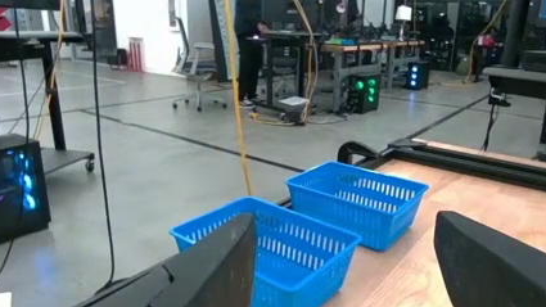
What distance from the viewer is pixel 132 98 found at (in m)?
5.461

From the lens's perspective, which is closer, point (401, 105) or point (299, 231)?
point (299, 231)

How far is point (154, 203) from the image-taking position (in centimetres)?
260.4

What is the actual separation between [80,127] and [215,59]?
2.263 m

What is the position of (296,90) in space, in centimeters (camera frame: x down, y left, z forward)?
(-80.0, -30.2, 529.0)

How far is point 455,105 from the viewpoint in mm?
5361

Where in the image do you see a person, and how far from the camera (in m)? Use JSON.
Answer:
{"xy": [255, 27], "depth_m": 4.548}

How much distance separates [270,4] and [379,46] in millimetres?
1534

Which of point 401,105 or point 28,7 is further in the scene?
point 401,105

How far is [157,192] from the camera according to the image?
277.8cm

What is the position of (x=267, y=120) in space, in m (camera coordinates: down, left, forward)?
(-0.382, 0.050, 4.791)

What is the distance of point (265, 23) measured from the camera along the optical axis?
4544 millimetres

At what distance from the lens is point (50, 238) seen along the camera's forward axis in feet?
7.227

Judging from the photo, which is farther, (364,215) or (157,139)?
(157,139)

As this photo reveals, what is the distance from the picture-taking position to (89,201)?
104.53 inches

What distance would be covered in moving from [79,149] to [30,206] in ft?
3.893

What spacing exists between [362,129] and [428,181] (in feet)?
12.534

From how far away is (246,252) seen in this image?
0.307 ft
